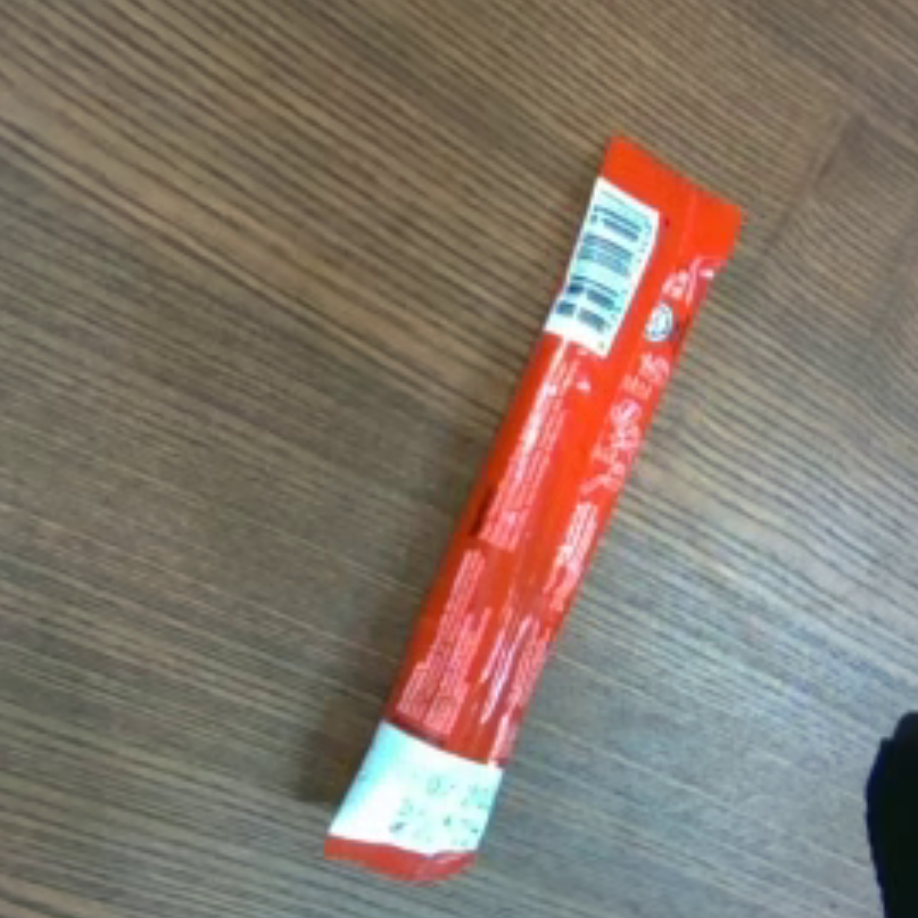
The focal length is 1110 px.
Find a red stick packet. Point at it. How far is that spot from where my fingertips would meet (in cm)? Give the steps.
Where the fingertips would meet: pixel (318, 776), depth ≈ 9.5 cm
Red stick packet: pixel (653, 244), depth ≈ 22.8 cm
Forward = object depth - fingertip depth = 22.8 - 9.5 = 13.3 cm
Right of the fingertips ≈ 6.8 cm
Down from the fingertips ≈ -6.3 cm
Total distance = sqrt(forward^2 + right^2 + down^2) = sqrt(13.3^2 + 6.8^2 + (-6.3)^2) = 16.2 cm
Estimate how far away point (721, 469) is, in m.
0.24
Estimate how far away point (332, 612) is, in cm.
22.3
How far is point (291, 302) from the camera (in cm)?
21.1
